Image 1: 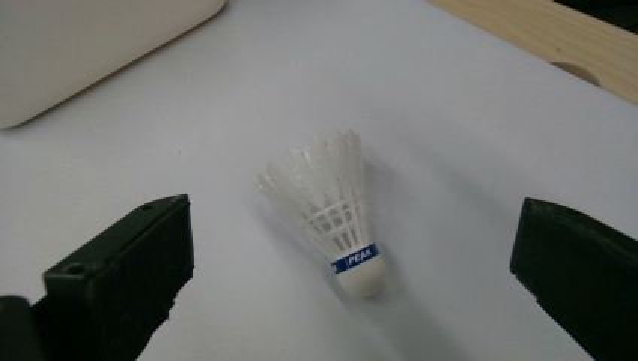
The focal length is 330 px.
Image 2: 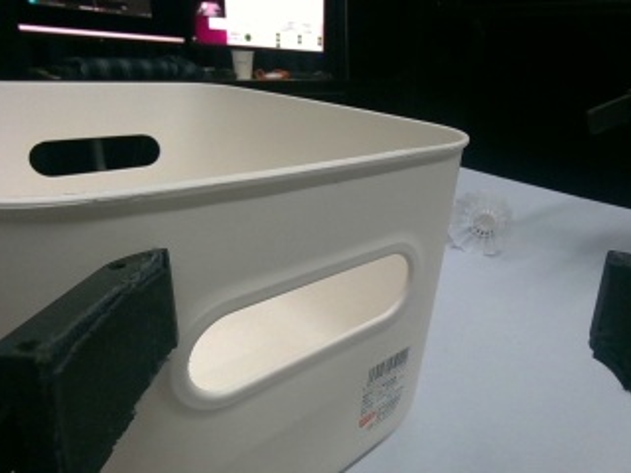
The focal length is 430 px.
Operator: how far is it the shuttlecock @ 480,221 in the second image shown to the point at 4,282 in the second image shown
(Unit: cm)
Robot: 47.7 cm.
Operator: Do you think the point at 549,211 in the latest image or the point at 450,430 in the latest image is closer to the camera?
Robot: The point at 450,430 in the latest image.
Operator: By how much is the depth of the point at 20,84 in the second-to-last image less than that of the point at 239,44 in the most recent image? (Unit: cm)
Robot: 152.0 cm.
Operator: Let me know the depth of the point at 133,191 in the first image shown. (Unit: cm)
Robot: 23.0 cm.
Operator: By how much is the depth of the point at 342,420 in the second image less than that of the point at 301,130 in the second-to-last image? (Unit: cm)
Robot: 4.9 cm.
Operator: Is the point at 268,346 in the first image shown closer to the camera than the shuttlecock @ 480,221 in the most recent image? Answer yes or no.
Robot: Yes.
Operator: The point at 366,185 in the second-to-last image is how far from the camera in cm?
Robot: 20.4 cm.
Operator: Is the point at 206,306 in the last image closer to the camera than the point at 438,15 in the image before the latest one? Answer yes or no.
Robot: Yes.
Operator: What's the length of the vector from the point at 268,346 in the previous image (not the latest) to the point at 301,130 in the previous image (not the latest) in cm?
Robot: 13.8 cm.
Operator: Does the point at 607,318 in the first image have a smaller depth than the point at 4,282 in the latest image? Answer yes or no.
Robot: Yes.
